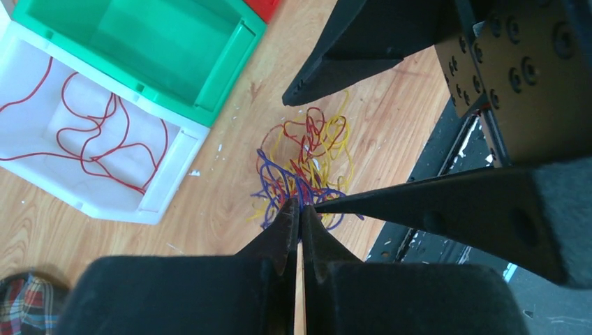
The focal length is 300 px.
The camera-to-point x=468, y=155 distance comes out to fourteen inches.
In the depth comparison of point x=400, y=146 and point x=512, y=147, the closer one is point x=512, y=147.
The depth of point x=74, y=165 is twelve inches.
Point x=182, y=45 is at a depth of thirteen inches.
